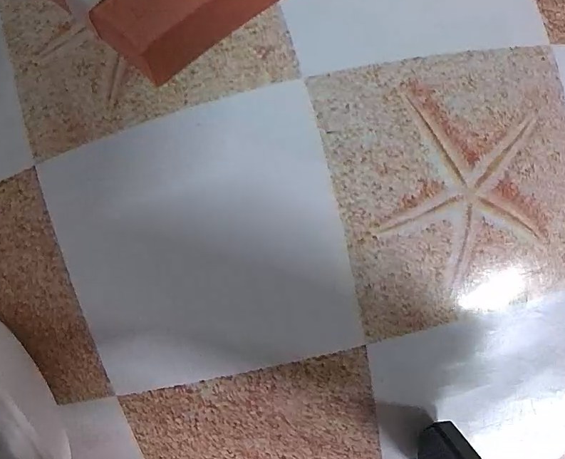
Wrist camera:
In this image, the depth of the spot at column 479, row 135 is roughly 0.092 meters.
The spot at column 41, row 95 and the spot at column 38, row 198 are 0.024 meters apart.
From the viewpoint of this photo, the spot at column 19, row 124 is 0.087 meters away.
